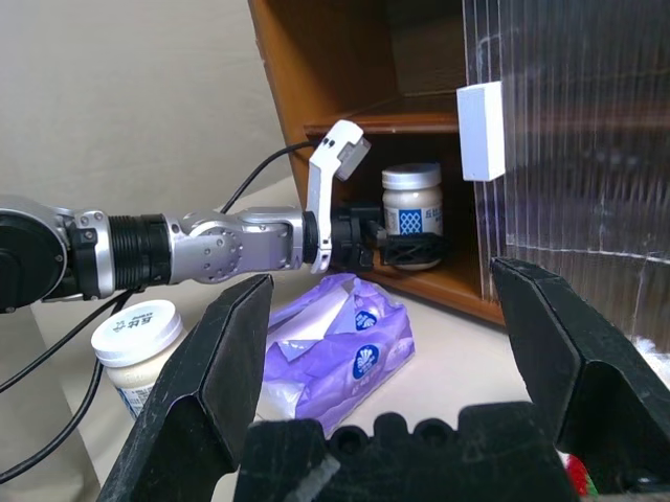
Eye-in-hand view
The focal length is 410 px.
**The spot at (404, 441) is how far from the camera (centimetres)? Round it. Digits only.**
6

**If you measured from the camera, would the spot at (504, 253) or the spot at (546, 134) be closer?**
spot at (546, 134)

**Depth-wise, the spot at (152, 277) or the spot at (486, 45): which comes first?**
spot at (486, 45)

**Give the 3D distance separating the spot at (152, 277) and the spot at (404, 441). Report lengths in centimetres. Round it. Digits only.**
28

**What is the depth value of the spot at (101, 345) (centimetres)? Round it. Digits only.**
25

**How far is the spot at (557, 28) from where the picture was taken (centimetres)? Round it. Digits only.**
23

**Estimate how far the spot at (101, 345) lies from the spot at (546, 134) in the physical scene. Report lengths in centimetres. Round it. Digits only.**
30

